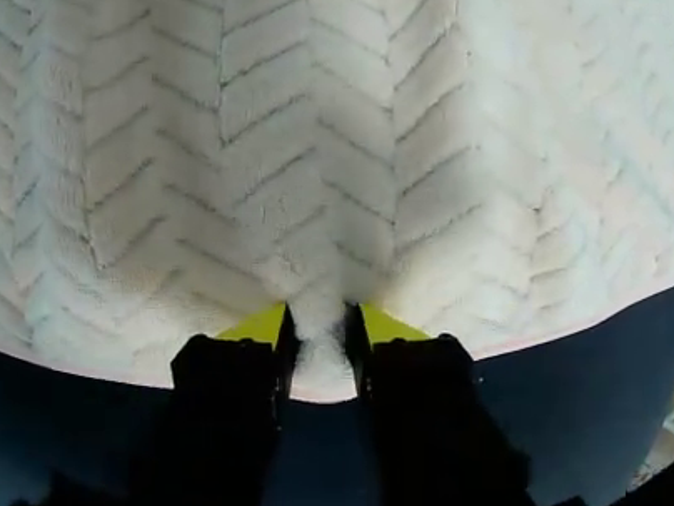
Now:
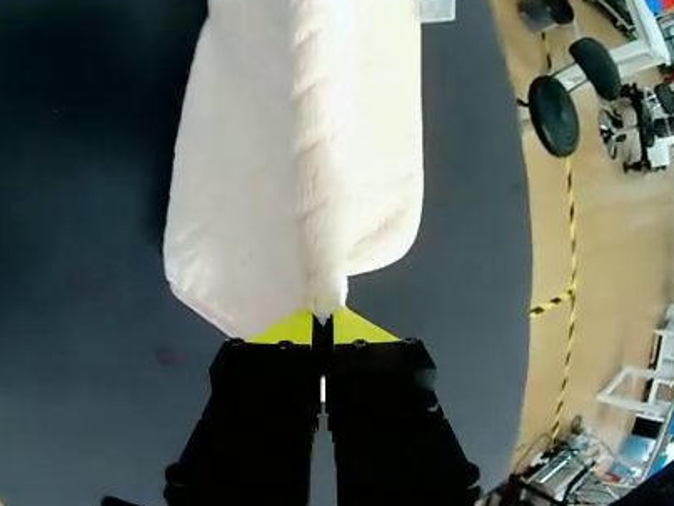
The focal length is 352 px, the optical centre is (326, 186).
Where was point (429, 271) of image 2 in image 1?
[591, 358]
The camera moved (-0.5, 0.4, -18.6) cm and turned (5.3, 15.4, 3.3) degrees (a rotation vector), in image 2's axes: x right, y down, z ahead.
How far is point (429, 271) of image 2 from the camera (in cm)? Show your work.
Same point in image 1: (591, 358)
Lens distortion: too large to triangulate
Estimated depth ≈ 32.2 cm
